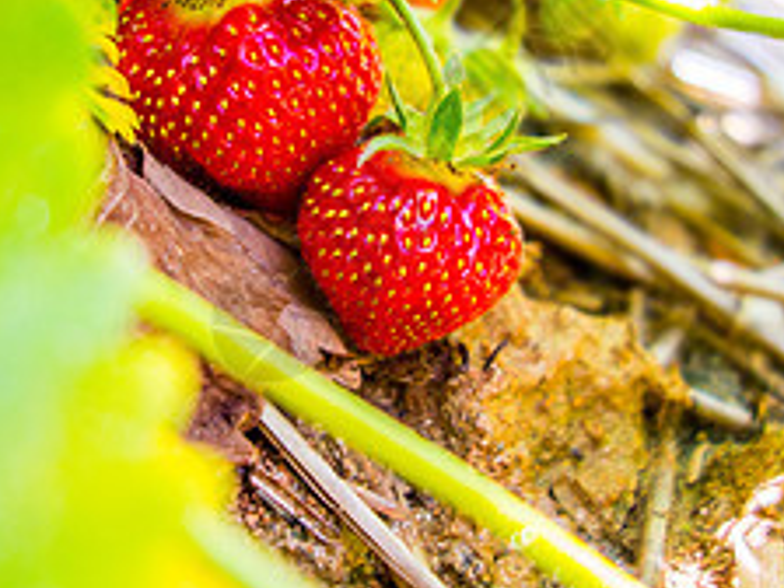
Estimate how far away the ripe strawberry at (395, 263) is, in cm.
20.6
